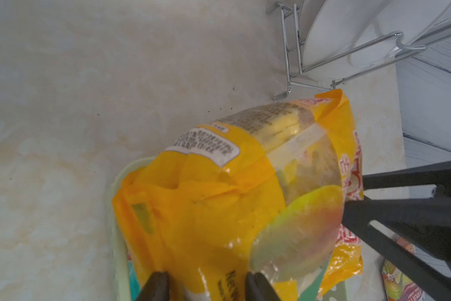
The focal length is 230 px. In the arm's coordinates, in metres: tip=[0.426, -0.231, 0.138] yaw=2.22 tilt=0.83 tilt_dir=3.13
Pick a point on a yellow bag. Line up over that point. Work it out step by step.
Yellow bag: pixel (232, 206)
Going straight down, the gripper lands at: (200, 278)
Error right in the image ≈ -0.004 m
Error up in the image ≈ 0.029 m
Image right, in the arm's axes = (cos(yaw), sin(yaw)) = (cos(2.22), sin(2.22)) = (-0.605, 0.797)
Image up, in the arm's axes = (-sin(yaw), cos(yaw)) = (-0.797, -0.605)
Move = error right × image right + error up × image up = -0.004 × (-0.605, 0.797) + 0.029 × (-0.797, -0.605) = (-0.021, -0.021) m
Target = tip + move = (0.426, -0.231) + (-0.021, -0.021) = (0.405, -0.252) m
Length of the move = √((-0.021)² + (-0.021)²) = 0.030 m
Lined up already (within 0.02 m)? 0.030 ≥ 0.02, so no
